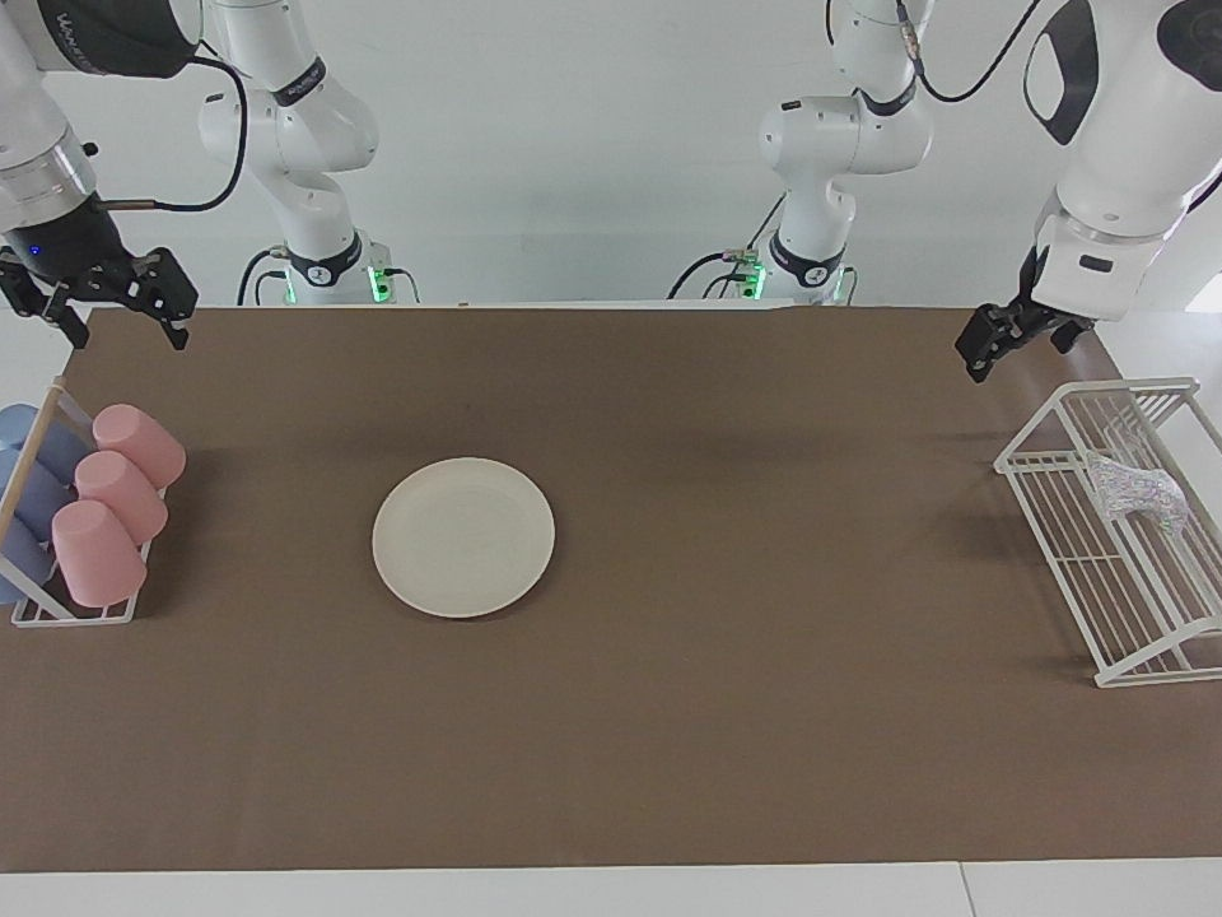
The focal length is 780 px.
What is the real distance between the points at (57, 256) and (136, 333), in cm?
67.3
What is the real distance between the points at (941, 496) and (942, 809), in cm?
40.6
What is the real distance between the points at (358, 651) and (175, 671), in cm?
20.7
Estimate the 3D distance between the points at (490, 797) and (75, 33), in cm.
75.0
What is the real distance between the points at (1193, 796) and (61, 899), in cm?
116.9
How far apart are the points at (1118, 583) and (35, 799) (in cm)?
125.9
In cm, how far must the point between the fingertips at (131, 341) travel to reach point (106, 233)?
13.5
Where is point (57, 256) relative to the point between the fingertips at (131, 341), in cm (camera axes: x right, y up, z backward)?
1.8, 4.5, 13.2
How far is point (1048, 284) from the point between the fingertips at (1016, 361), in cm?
20.7
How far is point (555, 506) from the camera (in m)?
1.026
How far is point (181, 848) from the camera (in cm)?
78.8
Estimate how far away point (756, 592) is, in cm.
96.6
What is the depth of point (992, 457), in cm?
108.5
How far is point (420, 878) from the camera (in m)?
0.776
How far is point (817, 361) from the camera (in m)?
1.188
